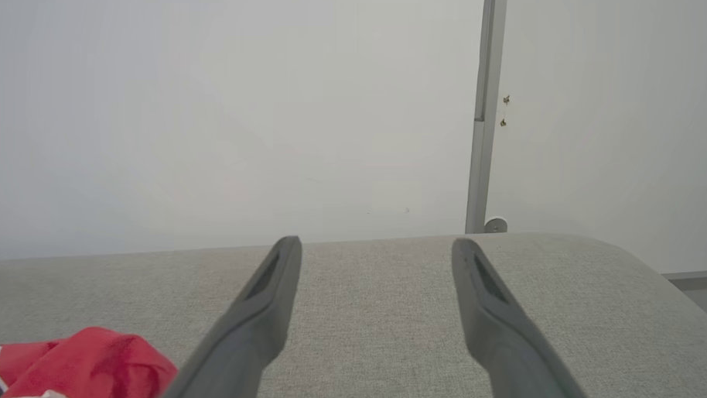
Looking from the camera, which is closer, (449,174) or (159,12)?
(159,12)

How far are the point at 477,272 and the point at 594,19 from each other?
0.651 metres

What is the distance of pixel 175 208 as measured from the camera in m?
0.605

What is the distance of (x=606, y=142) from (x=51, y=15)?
855 mm

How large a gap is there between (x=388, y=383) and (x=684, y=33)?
2.348 ft

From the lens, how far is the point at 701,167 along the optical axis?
0.675 metres

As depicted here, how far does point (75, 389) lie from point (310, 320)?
165 mm

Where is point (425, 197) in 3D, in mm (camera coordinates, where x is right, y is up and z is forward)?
(117, 2, 617)

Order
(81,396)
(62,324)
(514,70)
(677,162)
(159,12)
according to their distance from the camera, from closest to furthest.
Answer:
(81,396) → (62,324) → (159,12) → (514,70) → (677,162)

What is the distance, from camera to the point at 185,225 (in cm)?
61.8

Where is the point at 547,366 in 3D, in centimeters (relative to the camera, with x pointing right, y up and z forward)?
(3.4, -2.9, 6.6)

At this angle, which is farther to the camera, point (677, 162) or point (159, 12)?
point (677, 162)

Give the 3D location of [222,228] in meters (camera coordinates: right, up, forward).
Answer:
(-0.208, -0.047, 0.623)

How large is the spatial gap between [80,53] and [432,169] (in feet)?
1.683

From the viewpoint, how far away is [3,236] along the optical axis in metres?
0.613

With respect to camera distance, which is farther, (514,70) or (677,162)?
(677,162)

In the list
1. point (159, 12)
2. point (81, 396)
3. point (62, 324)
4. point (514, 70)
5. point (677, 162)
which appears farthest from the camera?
point (677, 162)

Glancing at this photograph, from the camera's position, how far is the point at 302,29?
50.1 centimetres

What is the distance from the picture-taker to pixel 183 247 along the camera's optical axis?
0.634 meters

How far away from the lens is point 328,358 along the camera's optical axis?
0.937 feet

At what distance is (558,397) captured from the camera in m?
0.061

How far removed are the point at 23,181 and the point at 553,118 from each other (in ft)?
2.739

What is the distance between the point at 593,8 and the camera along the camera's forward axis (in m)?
0.552
